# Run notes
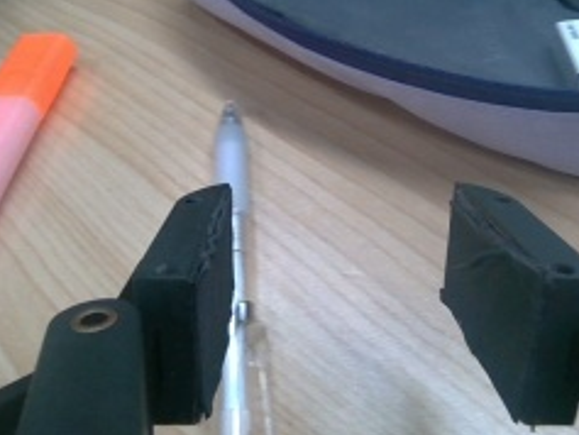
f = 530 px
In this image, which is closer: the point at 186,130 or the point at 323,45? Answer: The point at 323,45.
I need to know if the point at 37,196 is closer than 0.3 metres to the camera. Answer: Yes.
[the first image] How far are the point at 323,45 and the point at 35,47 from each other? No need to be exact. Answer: Around 0.13 metres.
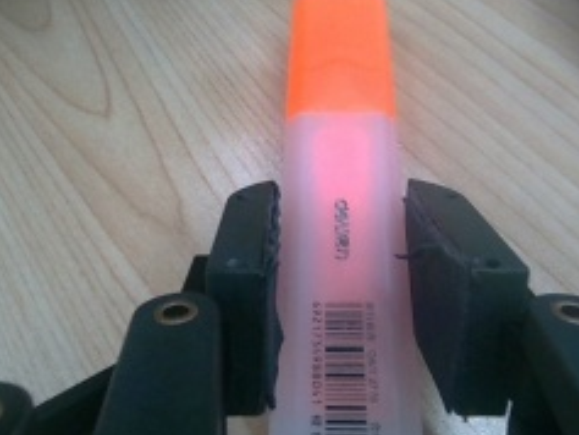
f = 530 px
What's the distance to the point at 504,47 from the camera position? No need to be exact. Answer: Around 0.14 metres.
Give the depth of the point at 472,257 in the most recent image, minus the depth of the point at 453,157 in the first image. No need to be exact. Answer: -0.11 metres.
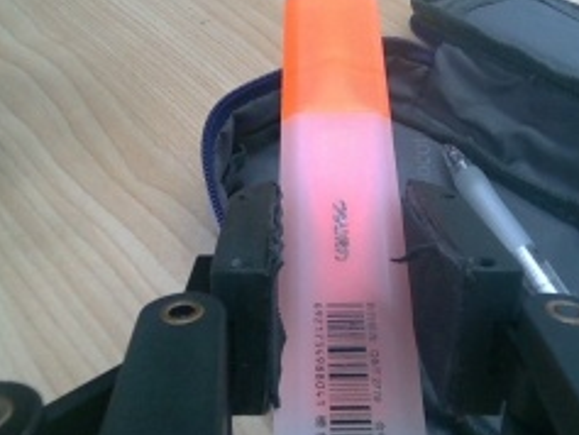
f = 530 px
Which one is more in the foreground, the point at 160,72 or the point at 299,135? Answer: The point at 299,135.
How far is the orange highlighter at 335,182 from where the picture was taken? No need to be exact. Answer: Around 0.10 metres.
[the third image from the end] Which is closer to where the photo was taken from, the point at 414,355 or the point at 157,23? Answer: The point at 414,355.
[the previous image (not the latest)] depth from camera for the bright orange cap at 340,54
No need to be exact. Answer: Around 0.11 metres.
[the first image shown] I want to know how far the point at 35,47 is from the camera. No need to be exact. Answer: Around 0.21 metres.
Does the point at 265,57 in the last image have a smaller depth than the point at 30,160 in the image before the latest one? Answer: No.
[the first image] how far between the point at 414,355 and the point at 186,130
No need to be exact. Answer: Around 0.12 metres.
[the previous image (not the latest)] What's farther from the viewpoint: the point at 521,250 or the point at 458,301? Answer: The point at 521,250.
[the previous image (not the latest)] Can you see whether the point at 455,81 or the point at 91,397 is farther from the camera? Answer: The point at 455,81.
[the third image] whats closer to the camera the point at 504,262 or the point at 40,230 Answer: The point at 504,262.
